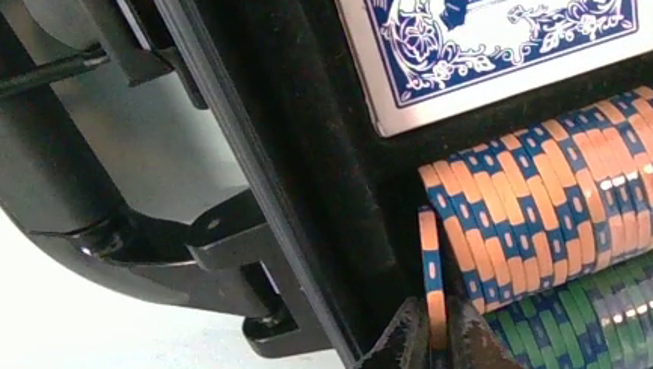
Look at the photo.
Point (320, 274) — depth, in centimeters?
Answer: 12.6 cm
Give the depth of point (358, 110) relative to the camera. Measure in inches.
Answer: 5.2 in
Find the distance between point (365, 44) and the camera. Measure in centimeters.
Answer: 12.9 cm
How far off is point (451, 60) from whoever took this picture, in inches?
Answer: 5.2 in
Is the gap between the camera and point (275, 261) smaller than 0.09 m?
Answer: nope
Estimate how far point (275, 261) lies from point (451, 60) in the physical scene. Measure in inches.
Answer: 2.1 in
